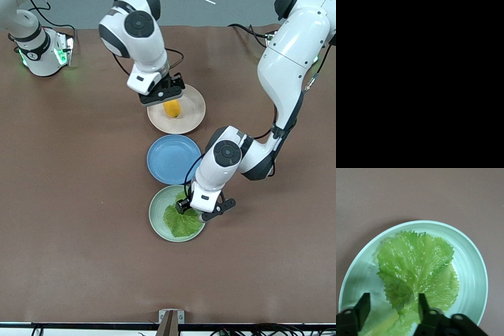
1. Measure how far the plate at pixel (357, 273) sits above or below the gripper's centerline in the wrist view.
41 millimetres up.
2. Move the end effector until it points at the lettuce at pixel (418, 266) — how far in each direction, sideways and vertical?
30 millimetres right, then 48 millimetres up.
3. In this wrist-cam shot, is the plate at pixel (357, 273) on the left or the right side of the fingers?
Left.
